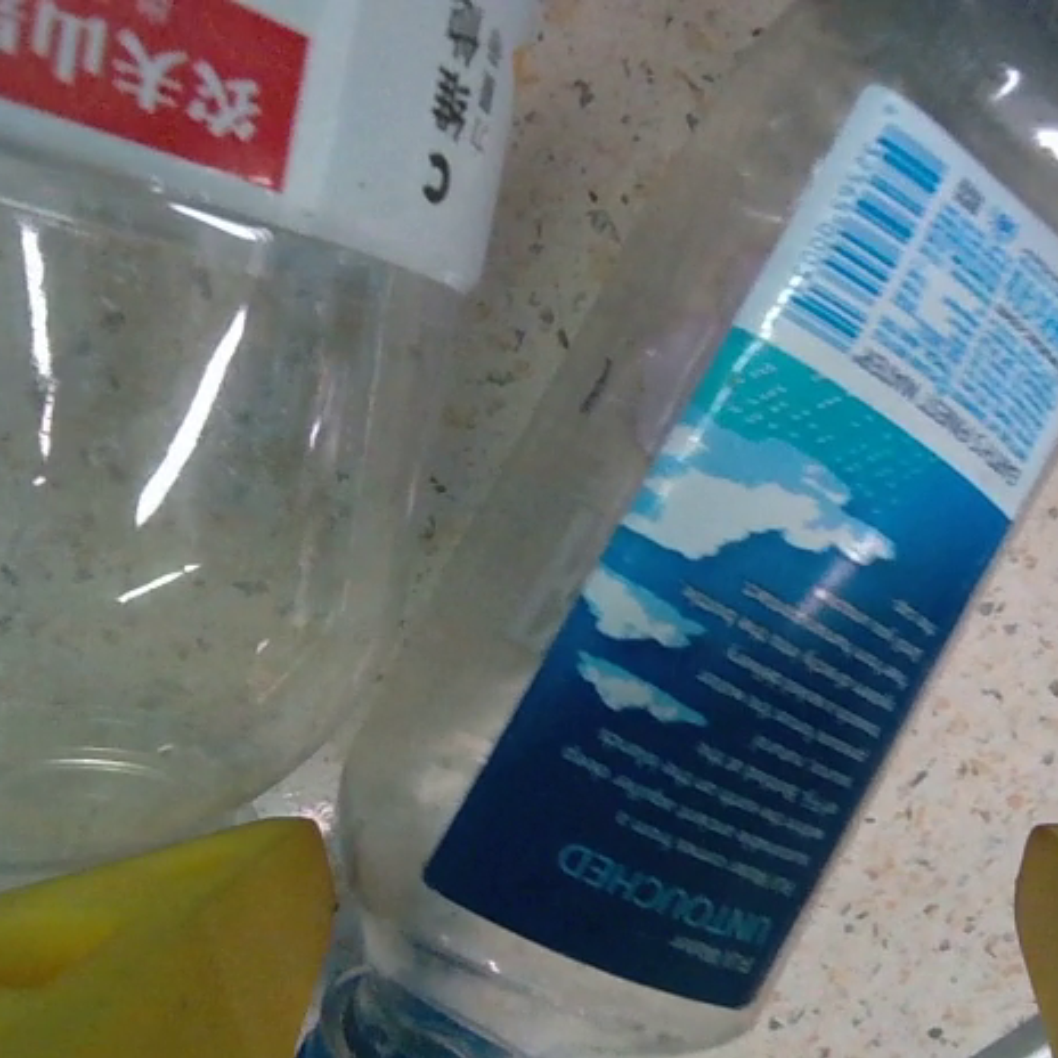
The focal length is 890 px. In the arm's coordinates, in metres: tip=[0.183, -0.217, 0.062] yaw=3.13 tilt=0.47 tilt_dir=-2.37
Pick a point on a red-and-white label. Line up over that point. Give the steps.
Red-and-white label: pixel (194, 80)
Going straight down, the gripper lands at: (670, 872)
Error right in the image ~ -0.039 m
Error up in the image ~ 0.069 m
Image right, in the arm's axes = (cos(yaw), sin(yaw)) = (cos(3.13), sin(3.13)) = (-1.000, 0.012)
Image up, in the arm's axes = (-sin(yaw), cos(yaw)) = (-0.012, -1.000)
Move = error right * image right + error up * image up = -0.039 * (-1.000, 0.012) + 0.069 * (-0.012, -1.000) = (0.038, -0.069) m
New position = tip + move = (0.183, -0.217) + (0.038, -0.069) = (0.221, -0.286) m
Distance to move = sqrt(0.038**2 + (-0.069)**2) = 0.079 m
Lined up already (within 0.02 m)? 0.079 >= 0.02, so no
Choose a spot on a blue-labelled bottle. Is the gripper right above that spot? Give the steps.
Blue-labelled bottle: pixel (696, 605)
Going straight down, the gripper lands at: (670, 872)
Error right in the image ~ 0.001 m
Error up in the image ~ 0.029 m
Image right, in the arm's axes = (cos(yaw), sin(yaw)) = (cos(3.13), sin(3.13)) = (-1.000, 0.012)
Image up, in the arm's axes = (-sin(yaw), cos(yaw)) = (-0.012, -1.000)
Move = error right * image right + error up * image up = 0.001 * (-1.000, 0.012) + 0.029 * (-0.012, -1.000) = (-0.001, -0.029) m
New position = tip + move = (0.183, -0.217) + (-0.001, -0.029) = (0.182, -0.246) m
Distance to move = sqrt((-0.001)**2 + (-0.029)**2) = 0.029 m
Lined up (within 0.02 m)? 0.029 >= 0.02, so no
